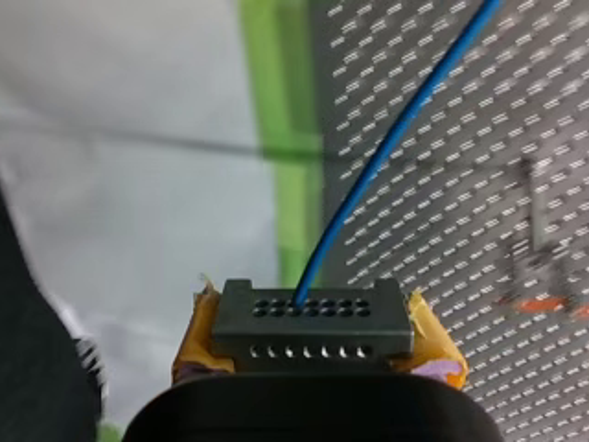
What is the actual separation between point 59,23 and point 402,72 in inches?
11.14

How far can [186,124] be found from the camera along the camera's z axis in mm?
463

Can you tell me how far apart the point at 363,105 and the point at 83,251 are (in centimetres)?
35.2

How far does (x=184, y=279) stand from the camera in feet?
1.824

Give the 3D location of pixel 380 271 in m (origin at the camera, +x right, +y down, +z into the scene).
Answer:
(0.072, 0.043, 0.464)

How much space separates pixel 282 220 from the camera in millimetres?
474

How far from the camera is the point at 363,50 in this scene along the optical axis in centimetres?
38.3

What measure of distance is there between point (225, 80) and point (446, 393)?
0.383 m

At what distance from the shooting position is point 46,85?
499 millimetres

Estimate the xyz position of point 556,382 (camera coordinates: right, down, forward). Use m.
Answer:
(0.218, 0.134, 0.455)

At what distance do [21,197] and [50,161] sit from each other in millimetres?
72

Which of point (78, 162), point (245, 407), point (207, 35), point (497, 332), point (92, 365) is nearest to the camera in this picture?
point (245, 407)

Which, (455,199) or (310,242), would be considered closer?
(455,199)

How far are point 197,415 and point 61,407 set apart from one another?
2.284 feet

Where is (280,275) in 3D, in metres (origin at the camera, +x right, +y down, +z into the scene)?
(-0.013, 0.050, 0.504)

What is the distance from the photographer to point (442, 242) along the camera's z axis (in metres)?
0.431

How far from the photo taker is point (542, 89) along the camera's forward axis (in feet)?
1.171

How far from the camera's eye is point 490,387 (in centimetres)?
48.2

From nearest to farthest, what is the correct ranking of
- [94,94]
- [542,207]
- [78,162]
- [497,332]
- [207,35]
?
[542,207] < [207,35] < [497,332] < [94,94] < [78,162]

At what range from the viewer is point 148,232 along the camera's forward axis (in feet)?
1.782

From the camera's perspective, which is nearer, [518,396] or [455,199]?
[455,199]

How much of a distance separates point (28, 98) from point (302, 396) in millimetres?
517

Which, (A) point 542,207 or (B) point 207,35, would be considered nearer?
(A) point 542,207
